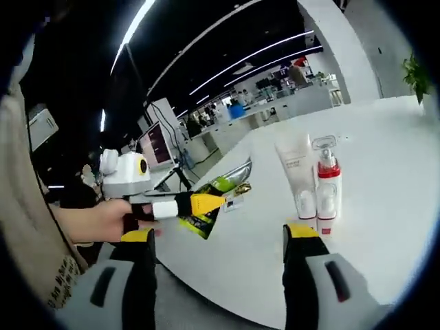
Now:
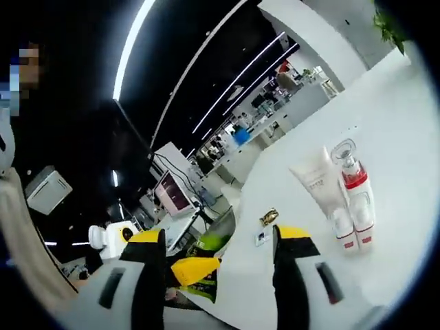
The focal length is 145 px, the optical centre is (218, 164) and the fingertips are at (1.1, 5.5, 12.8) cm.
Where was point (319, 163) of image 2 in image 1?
[300, 146]
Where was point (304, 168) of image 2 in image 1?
[286, 147]
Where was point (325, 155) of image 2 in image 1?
[307, 140]
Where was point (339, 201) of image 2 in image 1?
[309, 184]
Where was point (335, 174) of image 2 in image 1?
[312, 160]
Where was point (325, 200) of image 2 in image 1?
[296, 180]
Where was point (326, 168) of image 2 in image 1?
[305, 153]
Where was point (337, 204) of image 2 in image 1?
[307, 186]
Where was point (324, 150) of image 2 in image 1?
[307, 136]
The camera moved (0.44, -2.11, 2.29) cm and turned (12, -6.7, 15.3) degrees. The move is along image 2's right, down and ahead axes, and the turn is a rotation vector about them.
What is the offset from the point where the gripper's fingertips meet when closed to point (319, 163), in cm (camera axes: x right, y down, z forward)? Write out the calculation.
Match in image 1: (300, 146)
Lens distortion: too large to triangulate
Depth ≈ 15.3 cm
Right of the camera ≈ 12.8 cm
Down from the camera ≈ -0.1 cm
Offset = (right, down, depth) - fingertips = (12.8, -0.1, 15.3) - (1.1, 5.5, 12.8) = (11.7, -5.6, 2.5) cm
Between the fingers? no
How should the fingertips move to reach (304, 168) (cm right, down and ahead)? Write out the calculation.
Match in image 1: (286, 147)
Lens distortion: too large to triangulate
Depth ≈ 16.7 cm
Right of the camera ≈ 11.3 cm
Down from the camera ≈ 0.6 cm
Offset = (right, down, depth) - fingertips = (11.3, 0.6, 16.7) - (1.1, 5.5, 12.8) = (10.2, -4.9, 3.9) cm
Between the fingers? no
